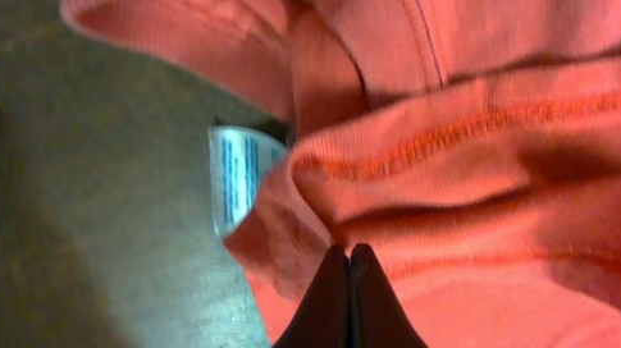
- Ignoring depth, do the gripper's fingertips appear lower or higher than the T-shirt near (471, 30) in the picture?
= lower
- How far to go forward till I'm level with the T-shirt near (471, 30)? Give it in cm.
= 2.9
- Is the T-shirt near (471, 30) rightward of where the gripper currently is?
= yes
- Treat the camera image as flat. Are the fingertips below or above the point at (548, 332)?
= above
